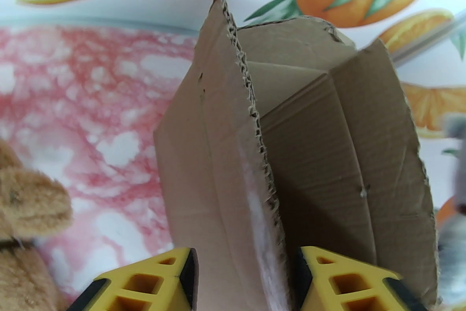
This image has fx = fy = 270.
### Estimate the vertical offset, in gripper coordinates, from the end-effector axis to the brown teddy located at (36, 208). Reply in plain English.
In the end effector's frame, the vertical correction needed to align with the brown teddy located at (36, 208) is 0.021 metres down.

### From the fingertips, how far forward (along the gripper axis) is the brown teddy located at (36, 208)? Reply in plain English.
The approach-axis offset between the TCP and the brown teddy located at (36, 208) is 0.031 metres.

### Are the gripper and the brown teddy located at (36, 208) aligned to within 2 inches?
no

